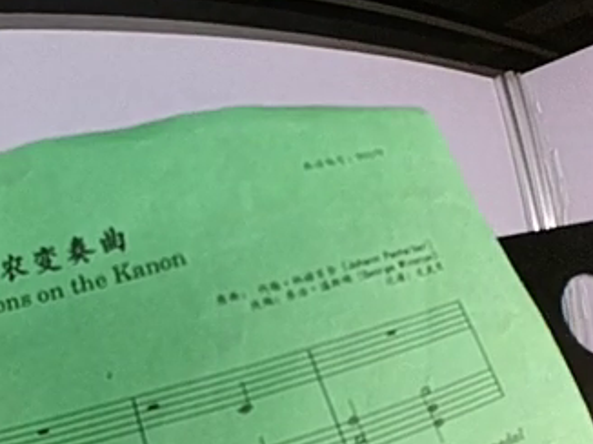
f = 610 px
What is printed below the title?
Lines of musical notation
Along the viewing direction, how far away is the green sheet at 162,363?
108 millimeters
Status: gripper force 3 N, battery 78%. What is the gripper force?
3 N
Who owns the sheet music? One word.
Unknown
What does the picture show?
A green page of printed sheet music with a Chinese and English title, in front of a pale surface with dark edges.
